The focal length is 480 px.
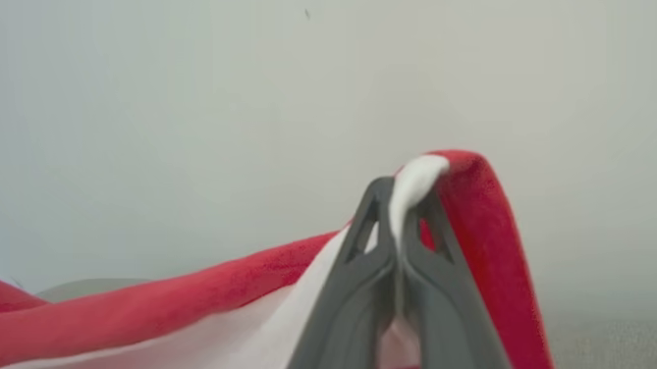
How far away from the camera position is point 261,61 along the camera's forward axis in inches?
22.29

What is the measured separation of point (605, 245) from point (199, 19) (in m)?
0.512

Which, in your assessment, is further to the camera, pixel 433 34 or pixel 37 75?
pixel 37 75

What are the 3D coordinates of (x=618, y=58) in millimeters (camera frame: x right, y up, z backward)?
(243, 108, -368)

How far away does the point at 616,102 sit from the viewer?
38.1 centimetres

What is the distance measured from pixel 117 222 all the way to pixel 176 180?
0.594 feet

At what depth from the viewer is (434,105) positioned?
473 millimetres

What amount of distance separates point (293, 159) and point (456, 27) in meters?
0.256

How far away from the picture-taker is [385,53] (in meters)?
0.480

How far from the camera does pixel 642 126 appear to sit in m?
0.376

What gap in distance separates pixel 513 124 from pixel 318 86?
0.217 meters

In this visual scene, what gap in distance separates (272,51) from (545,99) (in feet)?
0.990

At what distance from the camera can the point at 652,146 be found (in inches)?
14.85

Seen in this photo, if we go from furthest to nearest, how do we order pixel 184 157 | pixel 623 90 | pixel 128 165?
pixel 128 165 > pixel 184 157 > pixel 623 90

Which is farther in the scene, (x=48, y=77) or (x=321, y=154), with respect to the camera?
(x=48, y=77)

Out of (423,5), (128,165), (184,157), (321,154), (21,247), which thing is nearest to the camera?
(423,5)

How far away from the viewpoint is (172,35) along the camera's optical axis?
2.040ft

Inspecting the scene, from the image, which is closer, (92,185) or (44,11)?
(44,11)

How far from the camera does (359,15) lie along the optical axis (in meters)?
0.481

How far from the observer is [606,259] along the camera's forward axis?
43.6 centimetres

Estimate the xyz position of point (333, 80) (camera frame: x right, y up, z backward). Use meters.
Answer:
(0.007, 0.112, -0.526)

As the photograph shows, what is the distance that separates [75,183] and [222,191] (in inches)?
12.39

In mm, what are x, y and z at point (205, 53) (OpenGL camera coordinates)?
(-143, 157, -606)
